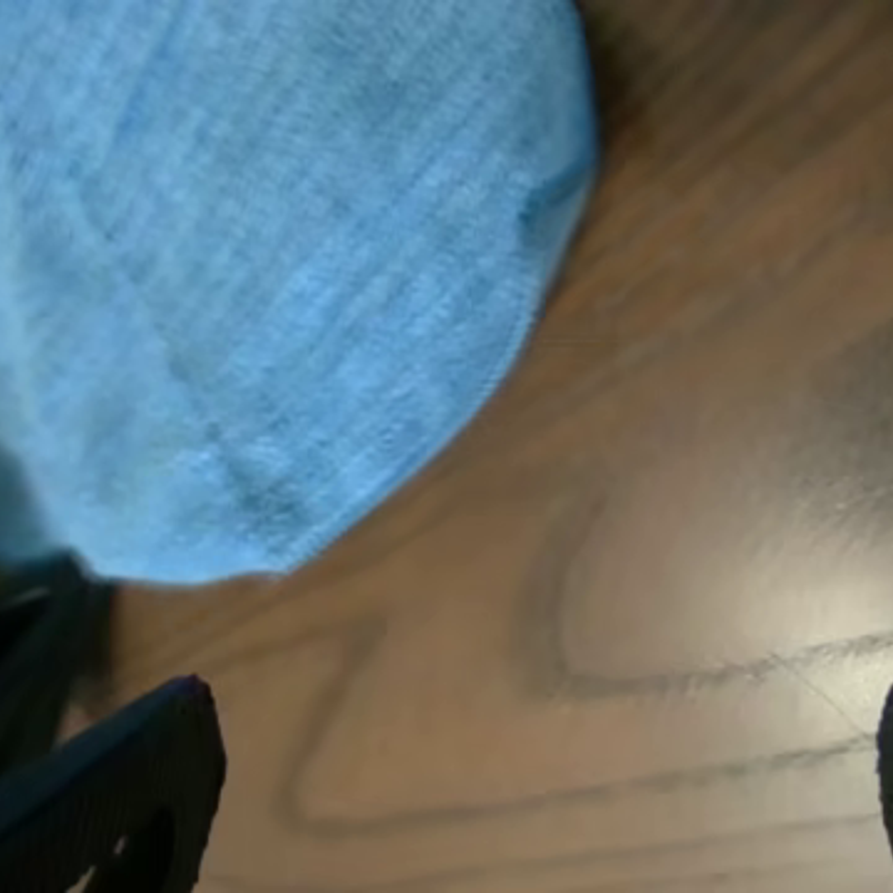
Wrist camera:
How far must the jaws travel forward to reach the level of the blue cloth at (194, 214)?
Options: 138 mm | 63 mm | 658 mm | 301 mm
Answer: 138 mm
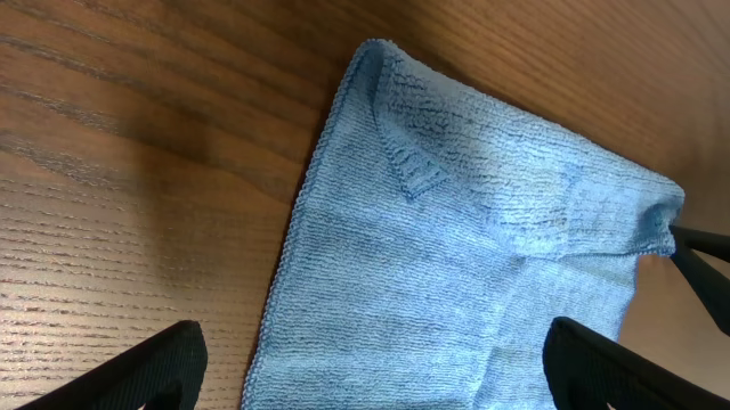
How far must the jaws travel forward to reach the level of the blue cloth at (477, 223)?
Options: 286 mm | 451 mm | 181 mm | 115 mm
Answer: 115 mm
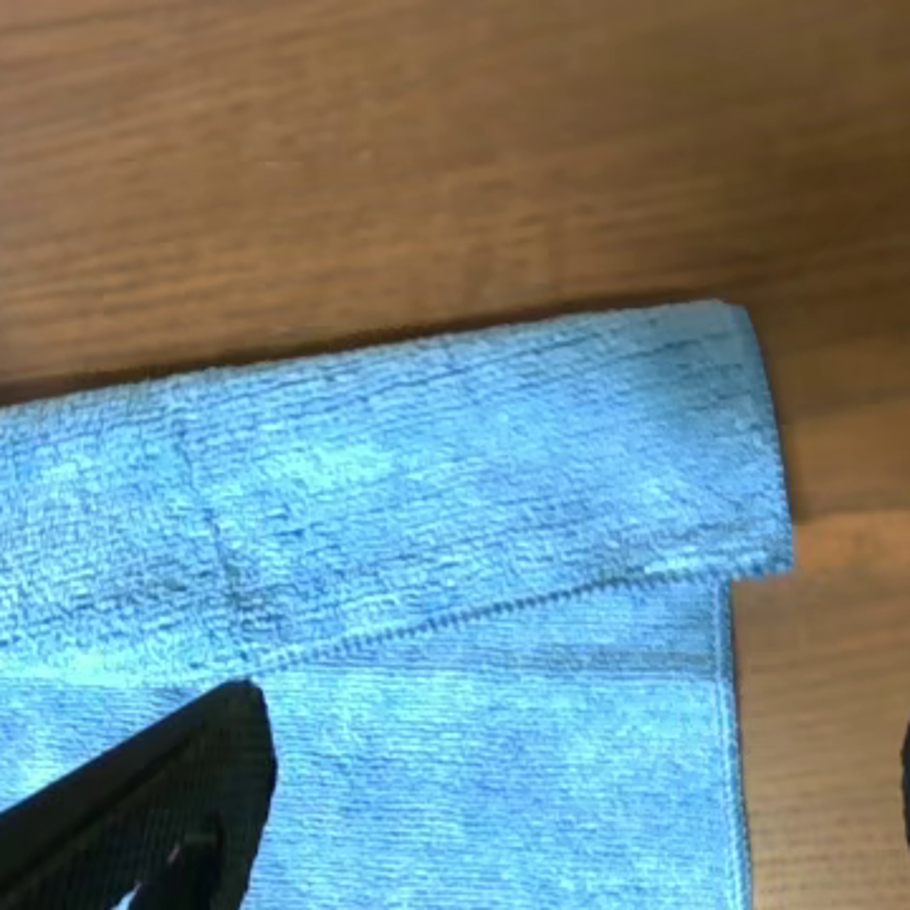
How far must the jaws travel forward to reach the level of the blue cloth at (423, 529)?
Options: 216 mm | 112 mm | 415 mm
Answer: 112 mm
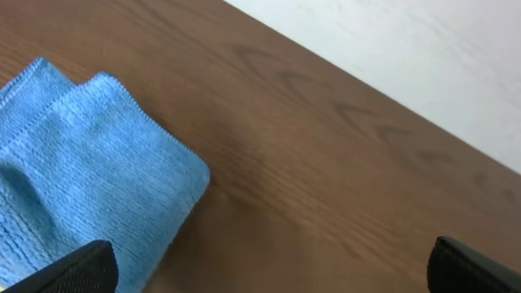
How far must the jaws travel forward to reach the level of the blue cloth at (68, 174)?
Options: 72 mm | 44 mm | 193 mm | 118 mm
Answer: 118 mm
